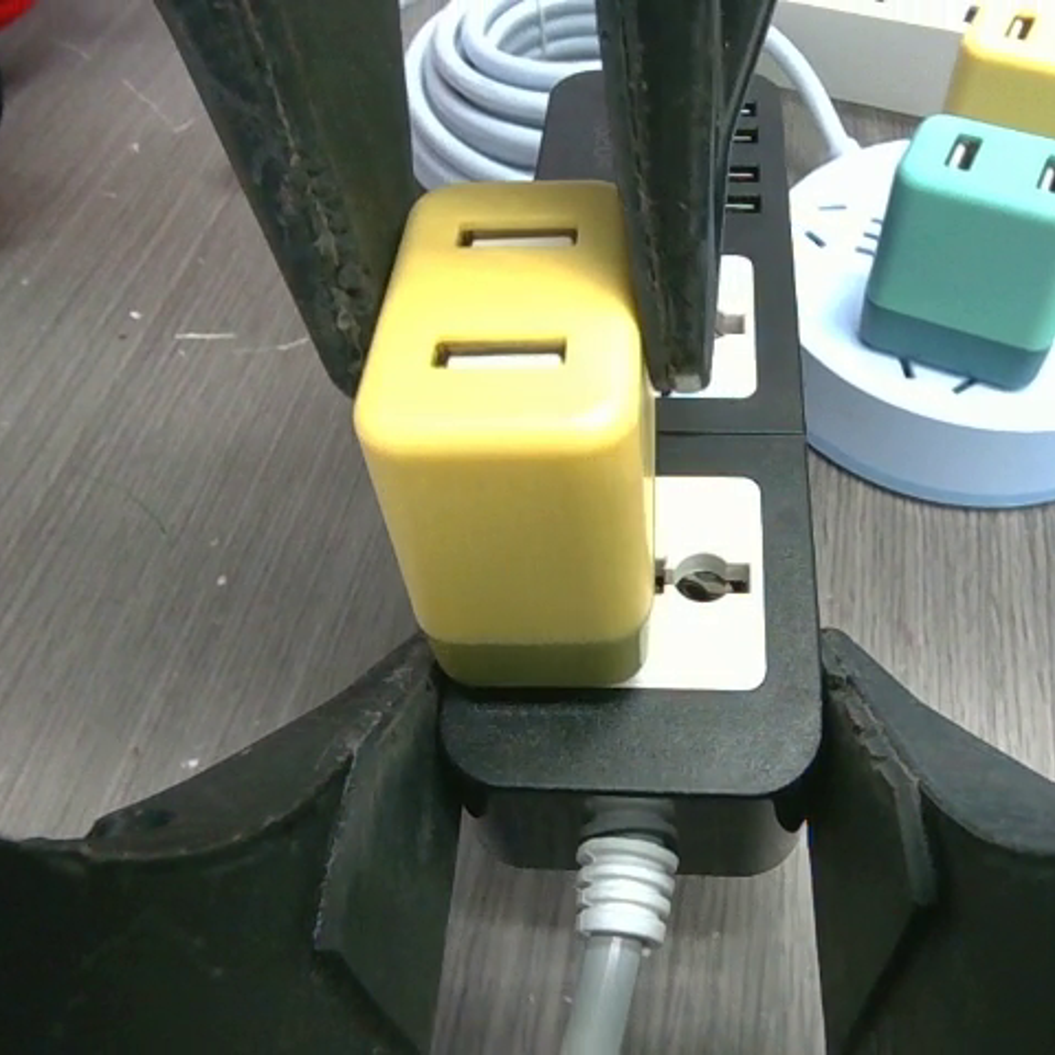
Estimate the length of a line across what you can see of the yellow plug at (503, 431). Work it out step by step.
True size ~ 5.6 cm
Edge pixels: (503, 183), (503, 684)
Size in the image = 684 - 183 = 501 px
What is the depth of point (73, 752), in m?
0.198
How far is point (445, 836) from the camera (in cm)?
12.5
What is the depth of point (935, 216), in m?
0.183
